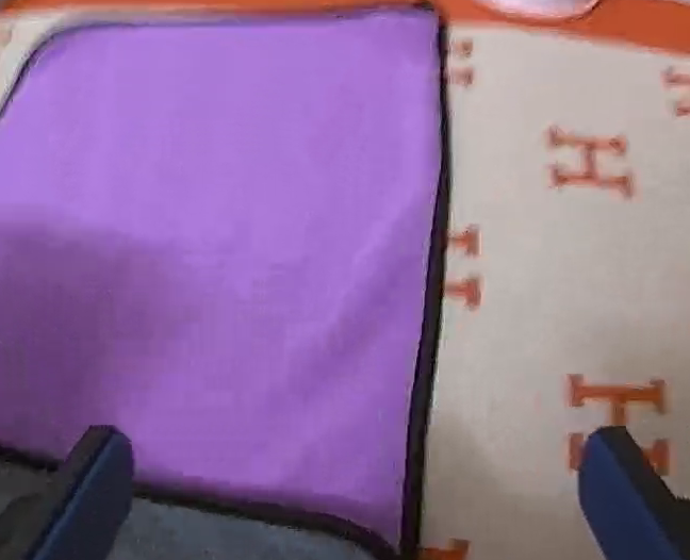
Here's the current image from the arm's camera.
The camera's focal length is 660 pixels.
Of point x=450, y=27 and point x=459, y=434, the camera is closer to point x=459, y=434.
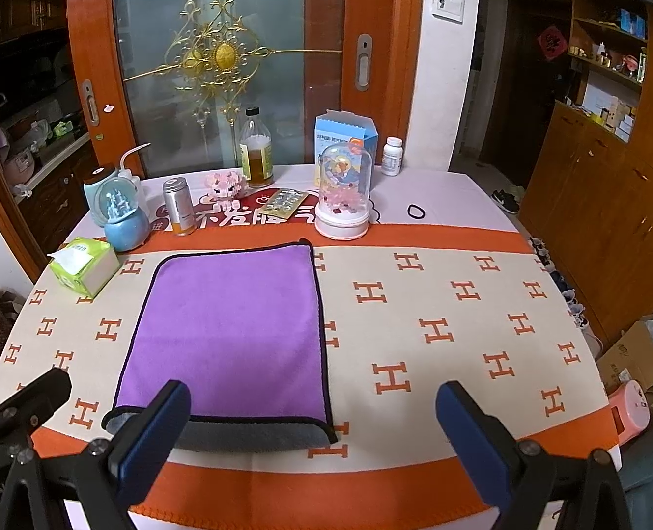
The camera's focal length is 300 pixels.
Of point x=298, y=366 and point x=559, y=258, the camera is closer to point x=298, y=366.
